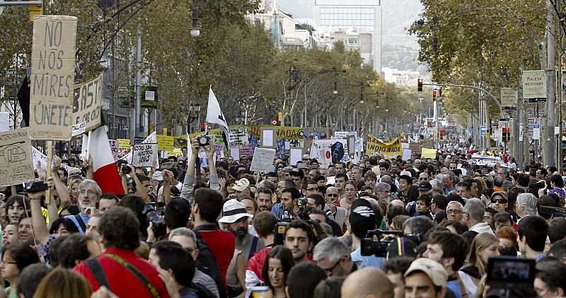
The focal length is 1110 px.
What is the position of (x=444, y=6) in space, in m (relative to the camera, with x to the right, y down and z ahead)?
(5.25, -4.61, 36.00)

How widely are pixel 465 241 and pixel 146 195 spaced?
550cm

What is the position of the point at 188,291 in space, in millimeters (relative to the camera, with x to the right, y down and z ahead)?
(-551, 830, 6477)

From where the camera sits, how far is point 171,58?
4450cm

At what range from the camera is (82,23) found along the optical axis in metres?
29.6

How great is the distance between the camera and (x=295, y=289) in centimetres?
639

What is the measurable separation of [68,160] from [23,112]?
4.29 metres

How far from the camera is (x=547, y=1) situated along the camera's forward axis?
28.1 metres

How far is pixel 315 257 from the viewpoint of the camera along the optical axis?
742cm

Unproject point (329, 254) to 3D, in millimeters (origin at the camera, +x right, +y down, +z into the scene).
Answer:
(307, 699, 7359)

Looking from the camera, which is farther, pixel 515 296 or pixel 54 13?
pixel 54 13

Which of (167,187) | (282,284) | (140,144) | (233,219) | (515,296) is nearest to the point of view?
(515,296)

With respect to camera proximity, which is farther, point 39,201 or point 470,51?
point 470,51

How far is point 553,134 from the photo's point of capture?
97.4 feet

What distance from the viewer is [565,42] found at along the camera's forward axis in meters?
31.6

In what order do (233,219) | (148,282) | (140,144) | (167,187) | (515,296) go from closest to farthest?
(515,296) < (148,282) < (233,219) < (167,187) < (140,144)

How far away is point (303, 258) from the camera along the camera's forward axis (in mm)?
7828

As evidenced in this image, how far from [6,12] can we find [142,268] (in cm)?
2417

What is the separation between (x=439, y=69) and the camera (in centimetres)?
4238

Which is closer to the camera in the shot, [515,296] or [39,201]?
[515,296]

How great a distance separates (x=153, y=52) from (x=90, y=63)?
468 inches

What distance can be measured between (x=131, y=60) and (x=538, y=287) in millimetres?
40055

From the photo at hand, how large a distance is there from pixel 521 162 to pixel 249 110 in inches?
1571
